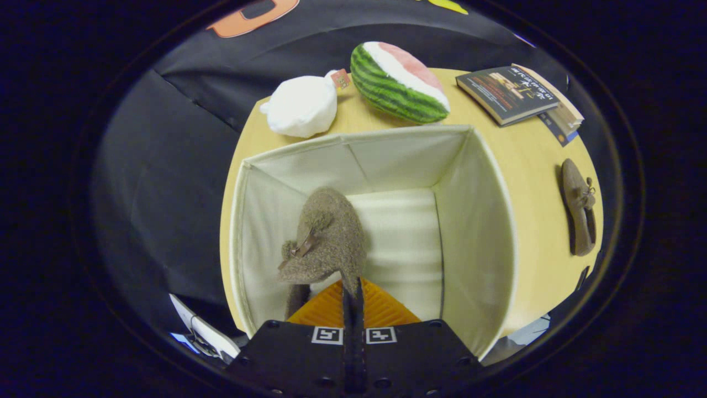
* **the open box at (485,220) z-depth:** 4 inches
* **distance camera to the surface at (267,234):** 6 inches
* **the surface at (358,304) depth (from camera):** 4 inches
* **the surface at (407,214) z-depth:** 9 inches
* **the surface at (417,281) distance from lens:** 8 inches
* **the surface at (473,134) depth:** 4 inches
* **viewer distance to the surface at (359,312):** 3 inches
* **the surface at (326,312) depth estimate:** 3 inches
